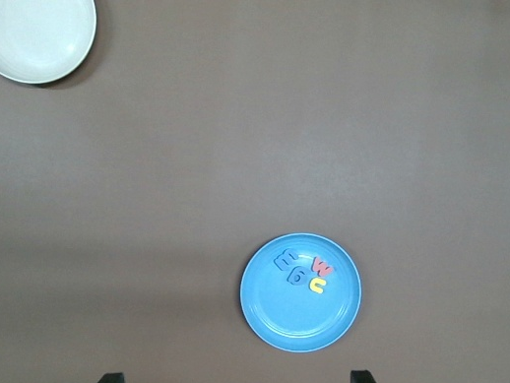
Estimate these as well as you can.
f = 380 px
Question: Tell me the width of the blue plate located at [299, 287] in the real world.
Answer: 0.197 metres

Question: Guess how far the cream plate located at [32, 41] is from the lens.
Answer: 0.599 metres

Question: Please give distance of the blue plate located at [299, 287] from the cream plate located at [32, 41].
Answer: 0.583 metres

